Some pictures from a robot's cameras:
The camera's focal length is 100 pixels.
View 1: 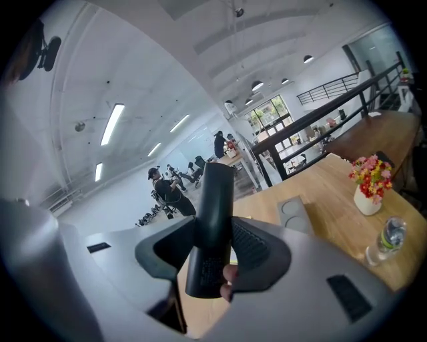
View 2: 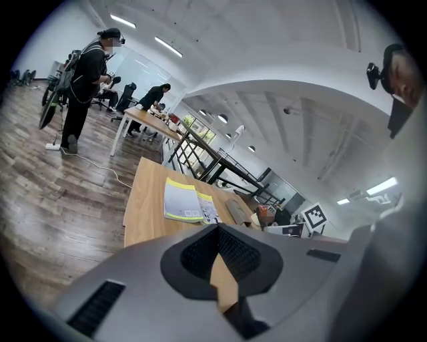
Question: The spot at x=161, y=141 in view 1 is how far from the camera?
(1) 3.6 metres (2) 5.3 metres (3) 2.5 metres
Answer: (2)

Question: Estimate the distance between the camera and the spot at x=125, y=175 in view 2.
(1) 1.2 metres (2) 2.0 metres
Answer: (1)

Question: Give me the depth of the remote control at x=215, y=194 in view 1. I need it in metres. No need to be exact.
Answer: 0.1 metres

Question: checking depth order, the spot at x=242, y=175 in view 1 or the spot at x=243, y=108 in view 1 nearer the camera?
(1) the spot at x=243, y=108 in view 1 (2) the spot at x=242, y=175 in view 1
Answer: (2)

